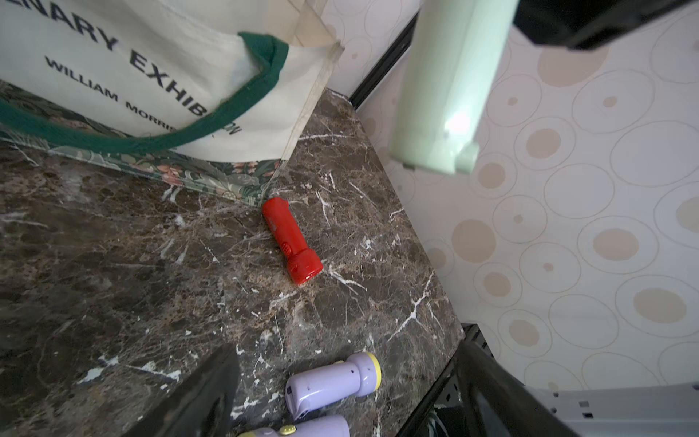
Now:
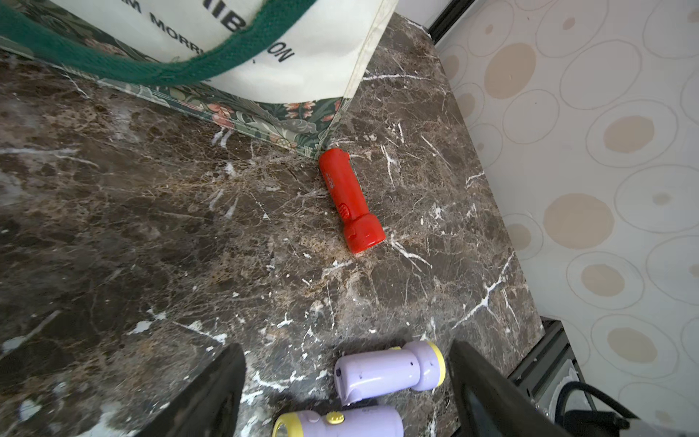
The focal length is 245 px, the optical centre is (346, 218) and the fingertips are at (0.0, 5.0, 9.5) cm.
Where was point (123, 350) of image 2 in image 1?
[73, 400]
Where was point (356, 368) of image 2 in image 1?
[304, 381]
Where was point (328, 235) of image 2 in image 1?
[273, 271]
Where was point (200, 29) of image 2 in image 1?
[170, 113]
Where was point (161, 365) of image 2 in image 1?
[113, 409]
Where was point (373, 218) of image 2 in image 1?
[312, 252]
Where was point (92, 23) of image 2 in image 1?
[66, 107]
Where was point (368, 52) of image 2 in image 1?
[299, 130]
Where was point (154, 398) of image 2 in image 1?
out of view
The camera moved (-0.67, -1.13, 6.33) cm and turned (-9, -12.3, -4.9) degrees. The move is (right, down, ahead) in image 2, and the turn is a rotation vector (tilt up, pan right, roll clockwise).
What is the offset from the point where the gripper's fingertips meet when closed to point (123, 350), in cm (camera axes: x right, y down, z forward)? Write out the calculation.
In image 1: (73, 400)
Lens distortion: small
With the camera's turn undone = (73, 400) rotated by (9, 12.3, 4.9) degrees = (175, 306)
Parallax in x = 175 - 123 = 52 px
Pixels from centre = 175 - 346 = -171 px
Depth = (focal length * move right - pixels from centre * move ahead) / parallax = (245 * (-0.67) - (-171) * 6.33) / 52 = (-164.15 - (-1082.43)) / 52 = 918.28 / 52 = 17.7 cm
Right of the camera ~ -16.1 cm
Down from the camera ~ 9.0 cm
From the fingertips = (right, down, depth) - fingertips = (-16.1, 9.0, 17.7) - (0.0, 5.0, 9.5) = (-16.1, 4.0, 8.2) cm
Between the fingers? no
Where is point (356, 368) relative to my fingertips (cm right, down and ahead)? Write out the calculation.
In image 1: (304, 381)
Lens distortion: small
With the camera's turn undone = (304, 381) rotated by (9, 12.3, 4.9) degrees = (347, 327)
Parallax in y = 327 - 368 = -41 px
Pixels from centre = 327 - 218 = 109 px
Depth = (focal length * move down - pixels from centre * move ahead) / parallax = (245 * (-1.13) - 109 * 6.33) / (-41) = (-276.85 - 689.97) / (-41) = -966.82 / (-41) = 23.6 cm
Right of the camera ~ 1.0 cm
Down from the camera ~ 13.5 cm
From the fingertips = (right, down, depth) - fingertips = (1.0, 13.5, 23.6) - (0.0, 5.0, 9.5) = (1.0, 8.5, 14.1) cm
Between the fingers? no
